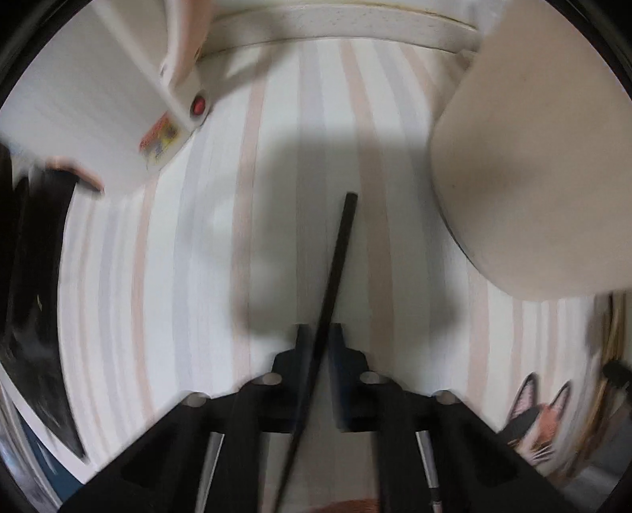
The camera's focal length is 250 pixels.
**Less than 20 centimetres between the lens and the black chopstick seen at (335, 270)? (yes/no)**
yes

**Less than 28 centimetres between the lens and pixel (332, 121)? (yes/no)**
yes

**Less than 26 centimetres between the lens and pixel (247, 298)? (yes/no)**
yes

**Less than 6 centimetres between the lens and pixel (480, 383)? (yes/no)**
no

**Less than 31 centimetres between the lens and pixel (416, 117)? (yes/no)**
yes

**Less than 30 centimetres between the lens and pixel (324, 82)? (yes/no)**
yes

